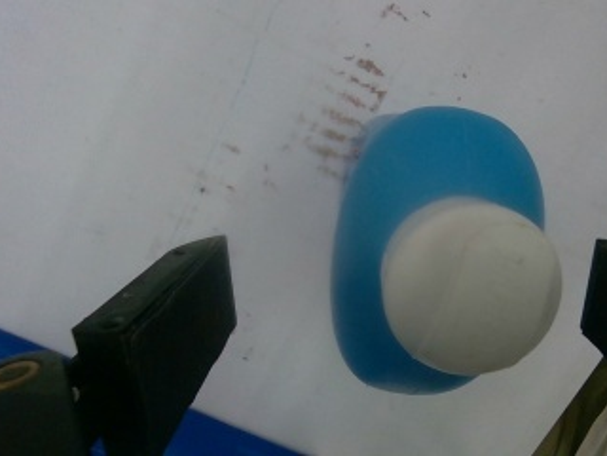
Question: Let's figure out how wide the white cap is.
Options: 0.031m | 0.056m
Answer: 0.031m

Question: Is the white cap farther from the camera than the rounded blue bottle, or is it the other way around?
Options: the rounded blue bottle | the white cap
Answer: the rounded blue bottle

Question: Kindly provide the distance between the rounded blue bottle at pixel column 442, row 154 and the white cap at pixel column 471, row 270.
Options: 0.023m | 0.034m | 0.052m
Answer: 0.034m

